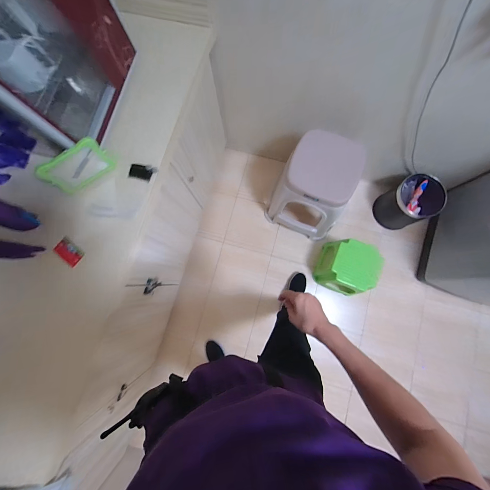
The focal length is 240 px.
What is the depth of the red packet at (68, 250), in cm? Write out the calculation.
Edge pixels: (58, 242), (79, 261)
True span ~ 8.0 cm
Apparent span = sqrt((79 - 58)**2 + (261 - 242)**2) = 28 px
Depth = focal length * true span / apparent span = 240 * 8.0 / 28 = 68.6 cm
